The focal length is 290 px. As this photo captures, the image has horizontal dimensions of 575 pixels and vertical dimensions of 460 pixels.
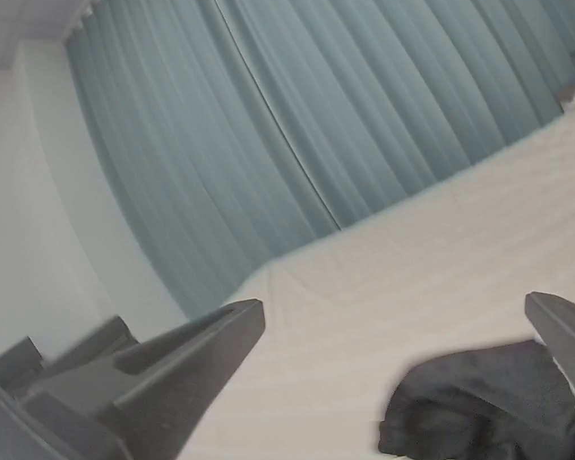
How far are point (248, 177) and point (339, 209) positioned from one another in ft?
1.90

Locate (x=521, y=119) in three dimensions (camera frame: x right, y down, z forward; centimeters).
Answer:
(108.2, -48.5, 100.9)

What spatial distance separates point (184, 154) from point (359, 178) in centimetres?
117.7

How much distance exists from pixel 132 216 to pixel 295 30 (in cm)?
193.3

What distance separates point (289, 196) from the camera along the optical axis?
169.7 cm

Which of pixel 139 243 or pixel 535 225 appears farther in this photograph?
pixel 139 243

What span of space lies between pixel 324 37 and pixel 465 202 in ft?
3.67

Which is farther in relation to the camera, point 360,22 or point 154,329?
point 154,329

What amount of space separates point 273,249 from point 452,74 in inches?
56.66

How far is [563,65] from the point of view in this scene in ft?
2.76

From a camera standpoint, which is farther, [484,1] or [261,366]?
[484,1]

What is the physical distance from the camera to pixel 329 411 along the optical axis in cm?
39.6

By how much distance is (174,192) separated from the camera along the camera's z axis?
6.922ft

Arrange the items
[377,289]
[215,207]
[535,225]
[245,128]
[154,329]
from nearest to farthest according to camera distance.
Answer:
[535,225]
[377,289]
[245,128]
[215,207]
[154,329]

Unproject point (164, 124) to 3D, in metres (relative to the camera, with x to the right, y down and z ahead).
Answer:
(-0.865, -0.661, 1.936)

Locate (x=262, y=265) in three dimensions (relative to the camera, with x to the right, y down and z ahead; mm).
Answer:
(-165, 231, 2005)

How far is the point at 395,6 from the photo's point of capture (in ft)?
3.49

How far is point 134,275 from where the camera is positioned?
7.795 feet

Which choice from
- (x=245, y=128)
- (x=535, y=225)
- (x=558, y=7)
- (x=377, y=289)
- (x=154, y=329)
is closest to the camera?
(x=535, y=225)

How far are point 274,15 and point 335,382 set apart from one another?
5.376 feet

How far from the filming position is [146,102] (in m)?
1.95

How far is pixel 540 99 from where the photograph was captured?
0.93 meters

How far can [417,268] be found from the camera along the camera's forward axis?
58.8 cm
